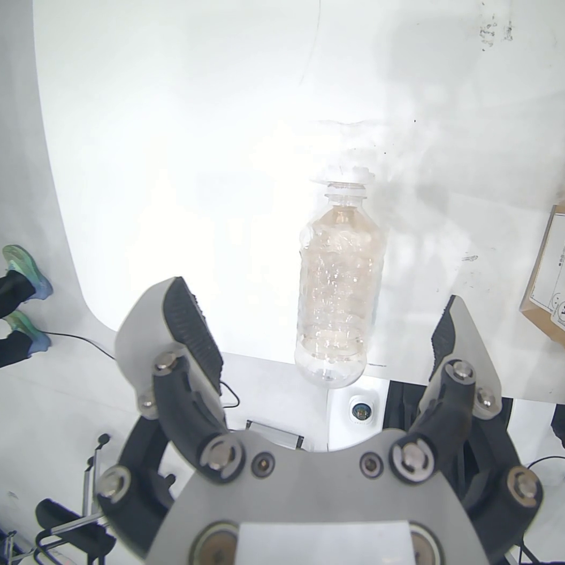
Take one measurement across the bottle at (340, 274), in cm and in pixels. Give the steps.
Actual size ≈ 16.7 cm
Opposite edges: (336, 387), (345, 181)
Size in the image = sqrt((345 - 336)^2 + (387 - 181)^2) = 206 px
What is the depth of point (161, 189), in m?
0.24
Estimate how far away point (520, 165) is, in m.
0.19
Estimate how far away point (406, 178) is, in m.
0.21
